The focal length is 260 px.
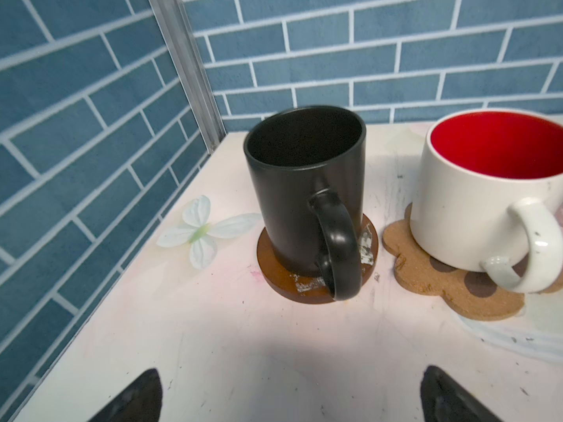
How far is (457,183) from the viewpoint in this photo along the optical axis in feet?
0.512

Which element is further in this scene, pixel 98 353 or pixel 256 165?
pixel 98 353

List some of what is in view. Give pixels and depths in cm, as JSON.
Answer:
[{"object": "brown disc", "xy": [280, 273], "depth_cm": 21.9}, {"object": "paw coaster", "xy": [453, 291], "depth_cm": 18.5}]

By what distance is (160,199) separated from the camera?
403 millimetres

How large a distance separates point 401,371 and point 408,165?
0.215 metres

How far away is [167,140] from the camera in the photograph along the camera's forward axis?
41.8cm

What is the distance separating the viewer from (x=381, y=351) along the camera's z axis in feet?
0.561

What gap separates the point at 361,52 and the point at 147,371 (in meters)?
0.421

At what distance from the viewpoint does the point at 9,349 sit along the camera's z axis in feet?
0.771

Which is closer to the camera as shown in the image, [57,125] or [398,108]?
[57,125]

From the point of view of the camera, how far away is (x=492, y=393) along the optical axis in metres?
0.144

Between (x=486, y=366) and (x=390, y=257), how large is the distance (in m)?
0.091

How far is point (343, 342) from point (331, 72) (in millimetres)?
358

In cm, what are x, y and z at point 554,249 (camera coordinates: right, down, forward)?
(14.0, 1.8, 13.0)

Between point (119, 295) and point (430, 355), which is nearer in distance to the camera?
point (430, 355)

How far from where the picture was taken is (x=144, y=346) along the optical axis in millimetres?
206

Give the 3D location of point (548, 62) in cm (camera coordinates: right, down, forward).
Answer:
(33.3, -17.3, 32.8)

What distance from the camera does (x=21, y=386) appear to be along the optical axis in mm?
243
